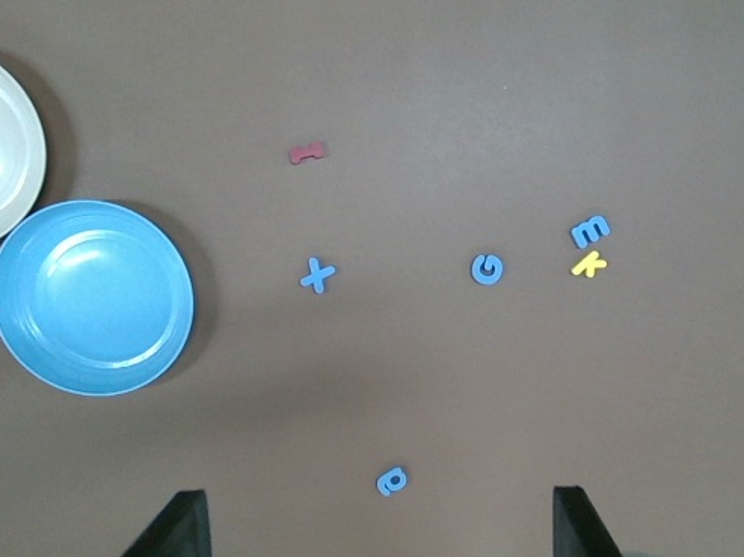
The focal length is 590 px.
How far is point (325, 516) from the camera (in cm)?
64.7
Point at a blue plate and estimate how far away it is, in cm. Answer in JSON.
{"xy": [91, 290], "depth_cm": 59.3}
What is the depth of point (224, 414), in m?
0.624
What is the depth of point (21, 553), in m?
0.638
